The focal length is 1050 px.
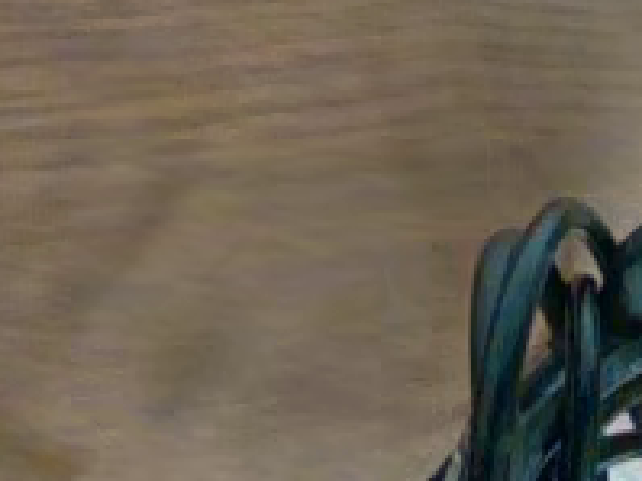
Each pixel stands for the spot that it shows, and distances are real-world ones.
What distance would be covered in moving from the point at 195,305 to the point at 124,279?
0.061ft

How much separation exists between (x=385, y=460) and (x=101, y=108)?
4.67 inches

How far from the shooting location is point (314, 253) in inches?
11.37

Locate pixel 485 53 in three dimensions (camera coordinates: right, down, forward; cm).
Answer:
(4.9, -5.5, 31.0)

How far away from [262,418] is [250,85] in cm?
8.8

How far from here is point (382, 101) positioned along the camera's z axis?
0.299 meters

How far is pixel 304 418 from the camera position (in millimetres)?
284

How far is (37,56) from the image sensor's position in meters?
0.274

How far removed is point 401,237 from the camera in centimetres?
29.7

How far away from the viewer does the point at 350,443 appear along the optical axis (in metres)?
0.287

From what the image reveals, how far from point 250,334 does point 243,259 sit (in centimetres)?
2.0

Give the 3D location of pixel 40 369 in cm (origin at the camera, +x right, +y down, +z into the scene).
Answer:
(-6.7, 3.2, 26.7)

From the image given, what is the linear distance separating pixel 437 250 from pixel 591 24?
90 millimetres

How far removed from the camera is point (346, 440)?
0.941 ft

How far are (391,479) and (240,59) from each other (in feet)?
0.397

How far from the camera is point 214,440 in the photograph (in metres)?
0.277

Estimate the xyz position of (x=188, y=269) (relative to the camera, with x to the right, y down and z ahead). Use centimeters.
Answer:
(-3.3, 0.8, 27.9)

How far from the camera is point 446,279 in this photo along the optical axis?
30.0cm
